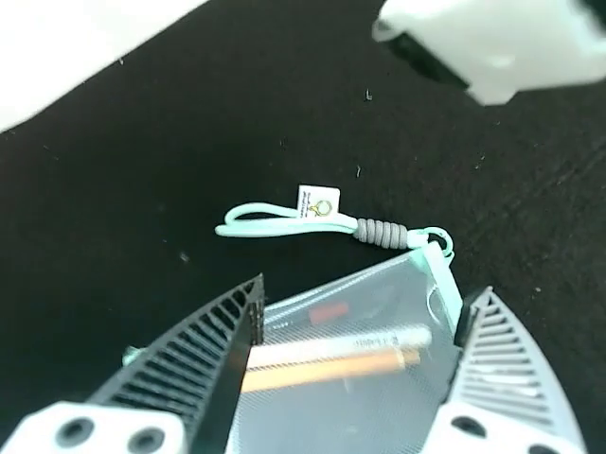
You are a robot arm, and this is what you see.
Tell me the distance from the viewpoint to pixel <242, 196>.
0.334 meters

what is distance of the white tag at <317, 200> to the camera
0.314 meters

which is nearer, pixel <248, 128> or the white pen at <369, 341>
the white pen at <369, 341>

Which object has the greater depth, pixel <130, 276> or pixel <474, 156>?
pixel <130, 276>

how far away is pixel <332, 89> from the camera in this shot
0.335 meters

Pixel <116, 291>: more than 0.8 meters from the lens or not? (yes/no)
no

